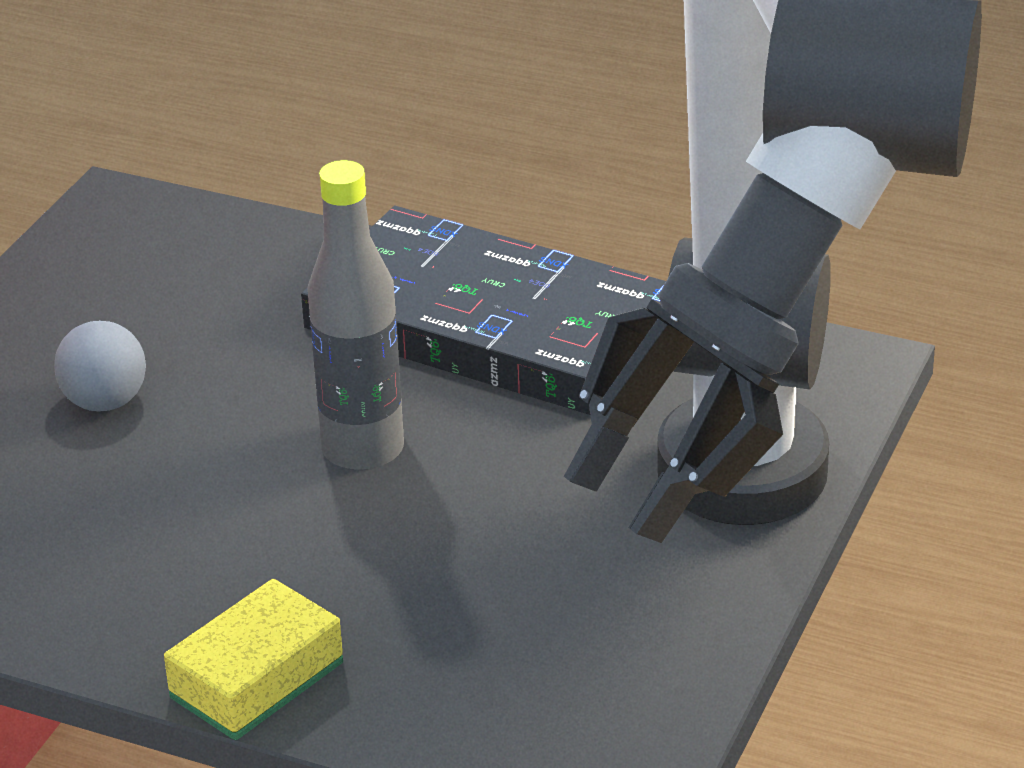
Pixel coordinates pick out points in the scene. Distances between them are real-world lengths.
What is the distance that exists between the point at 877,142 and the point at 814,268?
0.08 meters

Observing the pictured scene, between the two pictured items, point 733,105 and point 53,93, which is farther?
point 53,93

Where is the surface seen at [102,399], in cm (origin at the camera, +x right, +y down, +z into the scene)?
(-29.8, 1.1, 196.2)

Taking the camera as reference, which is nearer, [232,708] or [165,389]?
[232,708]

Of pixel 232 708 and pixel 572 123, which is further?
pixel 572 123

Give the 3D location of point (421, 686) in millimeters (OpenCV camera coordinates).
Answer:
(-59, 196, 1745)

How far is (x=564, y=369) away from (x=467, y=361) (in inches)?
3.26

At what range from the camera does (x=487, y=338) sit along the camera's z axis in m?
2.00

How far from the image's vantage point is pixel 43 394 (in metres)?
2.01

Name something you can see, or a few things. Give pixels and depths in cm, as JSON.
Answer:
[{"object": "ball", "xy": [99, 366], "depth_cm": 195.1}, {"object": "sponge", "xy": [254, 658], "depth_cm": 171.4}]

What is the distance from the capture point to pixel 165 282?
213.0 cm

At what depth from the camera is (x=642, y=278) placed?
6.747 feet

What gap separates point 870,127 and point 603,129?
2277 mm

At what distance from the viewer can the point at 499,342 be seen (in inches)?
78.50

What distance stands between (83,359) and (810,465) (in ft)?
1.74

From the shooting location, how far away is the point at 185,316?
2091 mm

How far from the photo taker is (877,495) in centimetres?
298.3

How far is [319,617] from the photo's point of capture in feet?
5.72
